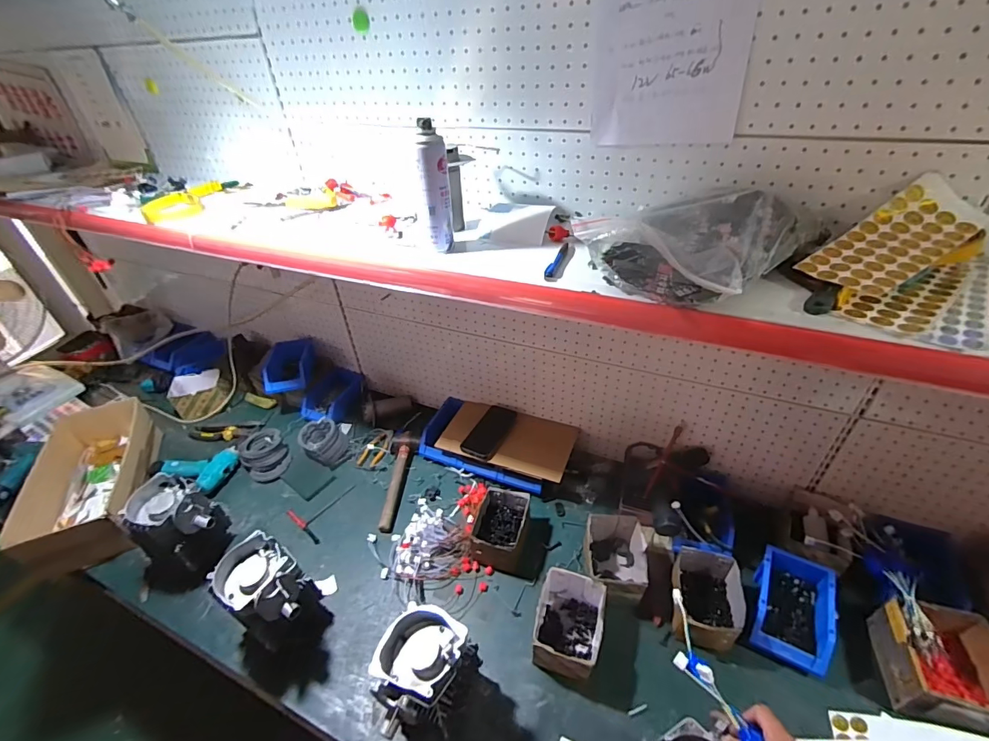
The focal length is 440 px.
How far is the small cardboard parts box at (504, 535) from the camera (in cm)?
97.1
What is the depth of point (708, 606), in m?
0.809
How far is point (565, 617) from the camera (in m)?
0.765
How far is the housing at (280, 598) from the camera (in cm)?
81.8
